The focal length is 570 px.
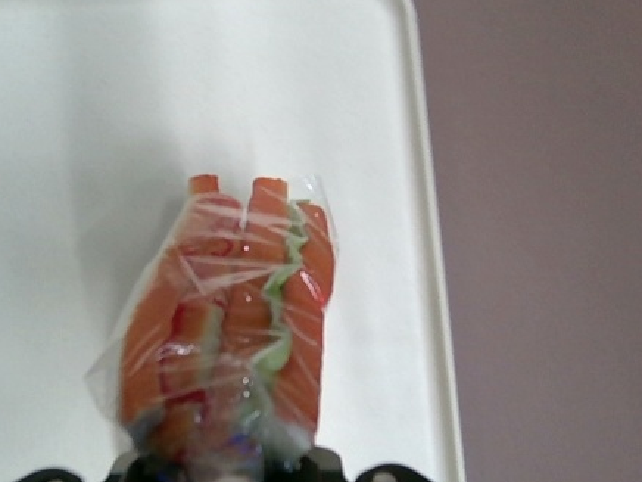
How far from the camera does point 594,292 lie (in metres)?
0.308

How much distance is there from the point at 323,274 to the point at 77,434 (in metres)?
0.170

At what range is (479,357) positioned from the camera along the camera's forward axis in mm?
295

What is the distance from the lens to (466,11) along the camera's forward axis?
0.298m

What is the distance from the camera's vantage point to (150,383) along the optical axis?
112 mm

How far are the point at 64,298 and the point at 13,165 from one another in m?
0.066

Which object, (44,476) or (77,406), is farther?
(77,406)

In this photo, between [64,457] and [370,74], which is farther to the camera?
[370,74]

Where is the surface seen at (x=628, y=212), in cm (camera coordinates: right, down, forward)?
(16.3, -1.5, 31.3)

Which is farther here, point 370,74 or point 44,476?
point 370,74

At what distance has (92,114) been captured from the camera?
25.9 centimetres

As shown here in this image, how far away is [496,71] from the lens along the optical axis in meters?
0.301

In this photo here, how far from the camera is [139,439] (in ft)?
0.360

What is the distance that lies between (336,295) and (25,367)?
149 millimetres

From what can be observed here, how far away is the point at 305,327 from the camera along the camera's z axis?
0.426 ft

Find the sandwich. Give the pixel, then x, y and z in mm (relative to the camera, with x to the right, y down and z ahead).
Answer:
[234,326], at (-19, 19, 125)

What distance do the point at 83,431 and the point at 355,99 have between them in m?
0.205

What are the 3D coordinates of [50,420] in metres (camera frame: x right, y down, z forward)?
(-0.124, 0.082, 0.252)
